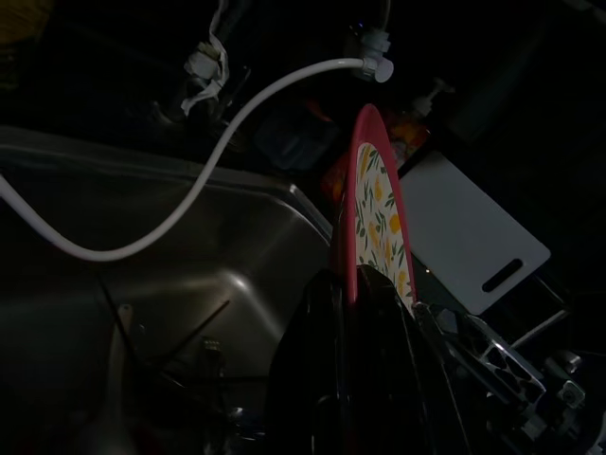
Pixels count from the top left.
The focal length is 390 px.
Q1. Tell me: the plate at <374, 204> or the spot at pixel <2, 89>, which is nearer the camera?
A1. plate at <374, 204>

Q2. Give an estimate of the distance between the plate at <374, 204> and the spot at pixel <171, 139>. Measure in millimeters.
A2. 328

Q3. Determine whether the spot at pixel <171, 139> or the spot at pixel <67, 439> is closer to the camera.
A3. spot at pixel <67, 439>

